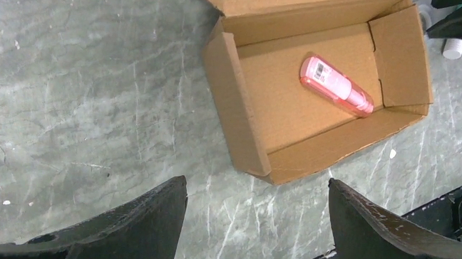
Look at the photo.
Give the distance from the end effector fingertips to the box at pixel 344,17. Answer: It's 0.183 metres.
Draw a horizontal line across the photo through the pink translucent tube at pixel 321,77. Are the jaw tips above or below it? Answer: The jaw tips appear below the pink translucent tube at pixel 321,77 in the photo.
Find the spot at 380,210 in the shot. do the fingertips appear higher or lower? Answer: In the shot, the fingertips appear higher than the spot at 380,210.
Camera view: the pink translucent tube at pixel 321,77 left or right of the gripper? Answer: Right, as far as I can tell.
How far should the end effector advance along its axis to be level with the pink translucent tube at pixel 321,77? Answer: 0.127 metres along the approach axis.
